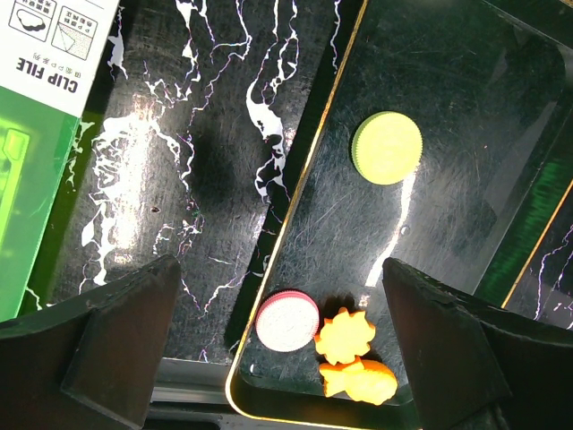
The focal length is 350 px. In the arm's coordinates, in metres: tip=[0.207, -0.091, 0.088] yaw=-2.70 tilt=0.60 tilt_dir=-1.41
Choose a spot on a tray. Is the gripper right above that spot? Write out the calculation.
Tray: pixel (478, 80)
Where the gripper would land: (261, 213)
Offset right in the picture ≈ 0.140 m
Offset up in the picture ≈ 0.084 m
Picture right, in the arm's axes = (cos(yaw), sin(yaw)) = (cos(-2.70), sin(-2.70)) = (-0.904, -0.427)
Picture up, in the arm's axes = (-sin(yaw), cos(yaw)) = (0.427, -0.904)
Move = offset right × picture right + offset up × picture up = 0.140 × (-0.904, -0.427) + 0.084 × (0.427, -0.904) = (-0.091, -0.136) m
Goal = tip + move = (0.207, -0.091) + (-0.091, -0.136) = (0.116, -0.227) m
Length of the move = √((-0.091)² + (-0.136)²) = 0.164 m
Lined up (within 0.02 m)? 0.164 ≥ 0.02, so no
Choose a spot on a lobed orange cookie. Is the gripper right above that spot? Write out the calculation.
Lobed orange cookie: pixel (343, 339)
Where the gripper would land: (261, 213)
Offset right in the picture ≈ 0.055 m
Offset up in the picture ≈ -0.090 m
Picture right, in the arm's axes = (cos(yaw), sin(yaw)) = (cos(-2.70), sin(-2.70)) = (-0.904, -0.427)
Picture up, in the arm's axes = (-sin(yaw), cos(yaw)) = (0.427, -0.904)
Move = offset right × picture right + offset up × picture up = 0.055 × (-0.904, -0.427) + (-0.090) × (0.427, -0.904) = (-0.088, 0.058) m
Goal = tip + move = (0.207, -0.091) + (-0.088, 0.058) = (0.119, -0.033) m
Length of the move = √((-0.088)² + 0.058²) = 0.105 m
Lined up (within 0.02 m)? 0.105 ≥ 0.02, so no
